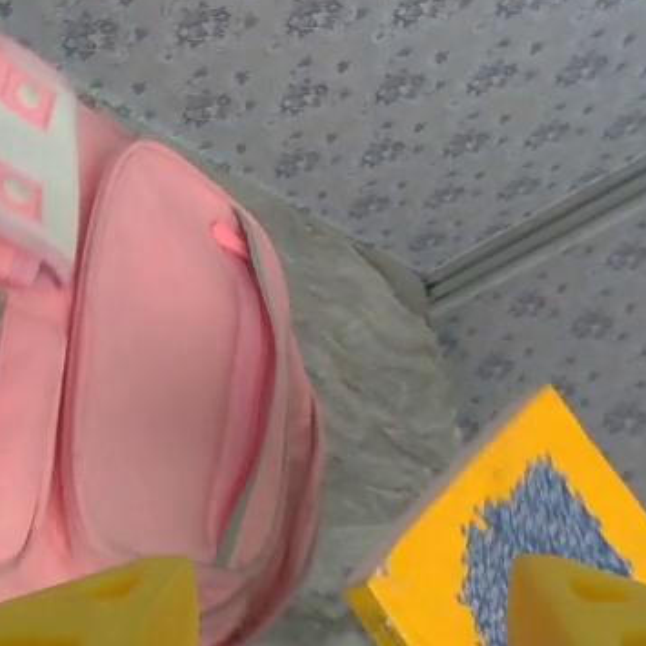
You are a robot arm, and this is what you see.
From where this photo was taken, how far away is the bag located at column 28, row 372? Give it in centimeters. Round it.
27 cm

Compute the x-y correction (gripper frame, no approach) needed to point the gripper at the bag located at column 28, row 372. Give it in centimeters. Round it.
left 12 cm, down 6 cm

